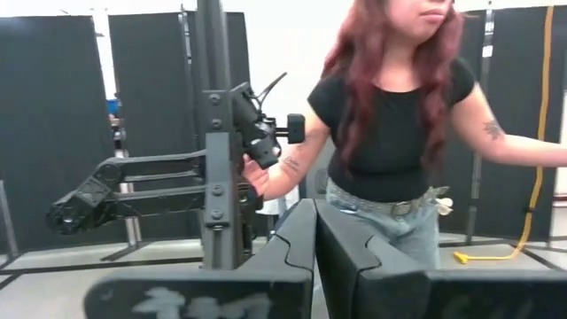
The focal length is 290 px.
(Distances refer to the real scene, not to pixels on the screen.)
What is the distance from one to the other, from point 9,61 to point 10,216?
1.209 metres

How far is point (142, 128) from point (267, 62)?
1091mm

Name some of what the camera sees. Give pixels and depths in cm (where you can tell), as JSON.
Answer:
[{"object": "person", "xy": [389, 133], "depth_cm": 70.1}, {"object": "black arm rig", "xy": [257, 133]}]

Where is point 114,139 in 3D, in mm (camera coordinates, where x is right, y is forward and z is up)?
(-1321, 2217, 164)

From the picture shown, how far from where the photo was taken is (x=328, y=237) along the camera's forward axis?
0.080 meters

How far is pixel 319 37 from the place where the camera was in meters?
2.061

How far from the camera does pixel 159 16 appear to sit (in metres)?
2.037

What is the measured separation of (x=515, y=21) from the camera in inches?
74.21

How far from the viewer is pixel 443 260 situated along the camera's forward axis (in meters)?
2.026

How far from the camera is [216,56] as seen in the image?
8.90 inches

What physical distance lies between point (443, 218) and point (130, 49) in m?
2.784

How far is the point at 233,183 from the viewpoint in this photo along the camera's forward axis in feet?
0.764

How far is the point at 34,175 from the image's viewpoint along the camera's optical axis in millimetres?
2222

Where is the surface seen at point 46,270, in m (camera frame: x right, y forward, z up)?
(-1.876, 2.232, -0.869)

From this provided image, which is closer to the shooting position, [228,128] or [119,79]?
[228,128]

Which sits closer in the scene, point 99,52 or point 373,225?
point 373,225

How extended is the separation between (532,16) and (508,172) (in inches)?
42.42

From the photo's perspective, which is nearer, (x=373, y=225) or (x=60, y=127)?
(x=373, y=225)
